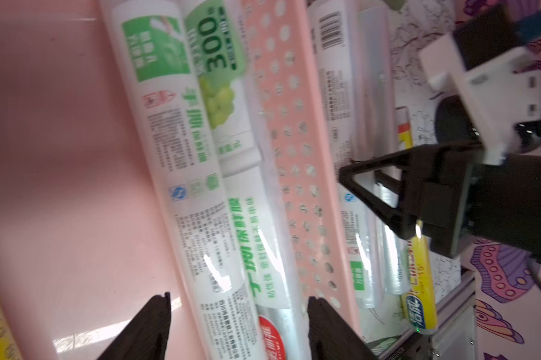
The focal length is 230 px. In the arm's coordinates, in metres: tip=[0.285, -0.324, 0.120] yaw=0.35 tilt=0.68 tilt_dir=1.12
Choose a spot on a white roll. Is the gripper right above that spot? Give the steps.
White roll: pixel (137, 0)
Spot straight below the gripper: (191, 259)
Error right in the picture ~ -0.030 m
Error up in the picture ~ 0.144 m
Picture right, in the arm's axes = (cos(yaw), sin(yaw)) = (cos(0.35), sin(0.35)) = (0.939, 0.343)
Picture up, in the arm's axes = (-sin(yaw), cos(yaw)) = (-0.343, 0.939)
Move = error right * picture right + error up * picture up = -0.030 * (0.939, 0.343) + 0.144 * (-0.343, 0.939) = (-0.078, 0.125) m
Target = tip + move = (0.285, -0.324) + (-0.078, 0.125) = (0.207, -0.199) m
Length of the move = sqrt((-0.078)**2 + 0.125**2) = 0.147 m
Lined up (within 0.02 m)? 0.147 >= 0.02, so no
